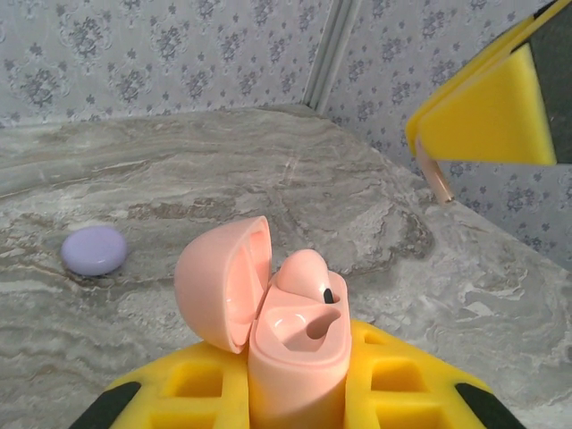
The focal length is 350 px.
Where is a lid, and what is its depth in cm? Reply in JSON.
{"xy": [223, 270], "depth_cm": 5.9}
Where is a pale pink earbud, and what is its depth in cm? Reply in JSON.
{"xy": [302, 276], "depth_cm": 7.3}
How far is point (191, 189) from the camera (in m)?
0.416
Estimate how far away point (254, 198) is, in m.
0.438
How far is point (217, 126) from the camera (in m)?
0.562
